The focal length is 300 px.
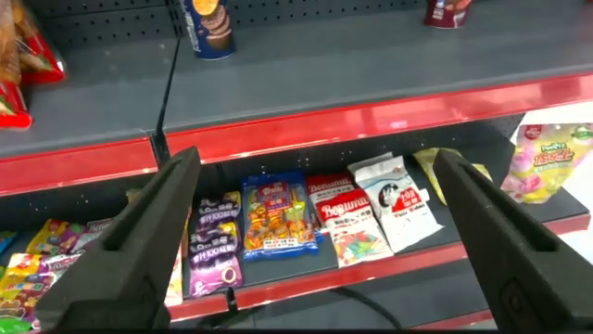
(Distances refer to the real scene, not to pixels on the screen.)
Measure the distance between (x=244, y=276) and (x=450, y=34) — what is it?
0.595 m

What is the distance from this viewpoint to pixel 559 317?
0.064 metres

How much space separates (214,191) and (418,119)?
59.2cm

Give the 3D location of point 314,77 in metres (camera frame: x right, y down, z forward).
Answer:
(0.024, -0.128, 0.405)

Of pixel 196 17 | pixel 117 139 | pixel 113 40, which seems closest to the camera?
pixel 117 139

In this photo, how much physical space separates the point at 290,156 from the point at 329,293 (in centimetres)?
50.2

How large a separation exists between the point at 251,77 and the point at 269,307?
0.800 metres

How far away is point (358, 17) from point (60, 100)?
0.509 meters

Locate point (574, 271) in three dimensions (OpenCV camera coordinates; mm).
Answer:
(65, 23, 71)

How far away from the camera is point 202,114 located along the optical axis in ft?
1.132

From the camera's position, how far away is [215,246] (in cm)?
69.2

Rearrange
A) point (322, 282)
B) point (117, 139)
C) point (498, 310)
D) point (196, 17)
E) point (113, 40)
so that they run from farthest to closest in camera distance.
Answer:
point (322, 282), point (113, 40), point (196, 17), point (117, 139), point (498, 310)

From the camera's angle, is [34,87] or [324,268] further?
[324,268]

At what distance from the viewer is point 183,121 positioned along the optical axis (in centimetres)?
33.7

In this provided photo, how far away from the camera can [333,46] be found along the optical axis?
481mm

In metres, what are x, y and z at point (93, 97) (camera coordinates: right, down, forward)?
(-0.273, -0.101, 0.404)

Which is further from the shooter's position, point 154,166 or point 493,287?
point 154,166

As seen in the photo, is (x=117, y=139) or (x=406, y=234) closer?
(x=117, y=139)

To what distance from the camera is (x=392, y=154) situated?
0.868 metres

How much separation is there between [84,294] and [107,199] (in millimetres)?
895

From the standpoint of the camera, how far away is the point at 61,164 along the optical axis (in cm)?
32.9

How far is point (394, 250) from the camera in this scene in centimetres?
68.1

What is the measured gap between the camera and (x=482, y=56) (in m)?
0.427
